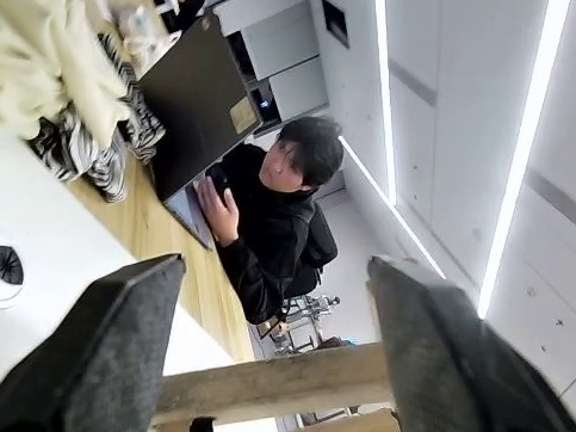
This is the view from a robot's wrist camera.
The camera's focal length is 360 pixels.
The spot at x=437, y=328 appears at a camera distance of six centimetres.
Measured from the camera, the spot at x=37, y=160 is thirty-four centimetres away.
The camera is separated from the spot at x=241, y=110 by fifty-seven centimetres.
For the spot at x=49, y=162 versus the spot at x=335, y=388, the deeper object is the spot at x=49, y=162.
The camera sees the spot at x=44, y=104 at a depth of thirty-two centimetres.
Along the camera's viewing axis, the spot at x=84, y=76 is thirty-three centimetres out.
